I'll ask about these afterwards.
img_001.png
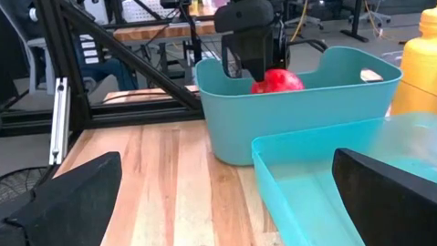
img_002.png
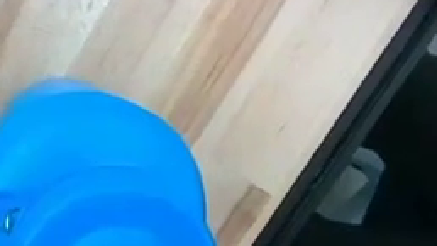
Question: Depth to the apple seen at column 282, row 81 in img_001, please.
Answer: 40.8 centimetres.

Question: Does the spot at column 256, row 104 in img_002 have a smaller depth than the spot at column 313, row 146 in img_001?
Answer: Yes.

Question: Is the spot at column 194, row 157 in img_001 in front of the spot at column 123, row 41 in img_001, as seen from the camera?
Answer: Yes.

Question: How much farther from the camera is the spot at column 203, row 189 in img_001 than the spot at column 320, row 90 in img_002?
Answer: 7.0 centimetres.

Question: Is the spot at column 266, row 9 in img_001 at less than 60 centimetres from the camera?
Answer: Yes.

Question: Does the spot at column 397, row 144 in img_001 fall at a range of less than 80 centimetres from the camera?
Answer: Yes.

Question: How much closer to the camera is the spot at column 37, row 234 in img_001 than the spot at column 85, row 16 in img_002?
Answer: 21.4 centimetres.

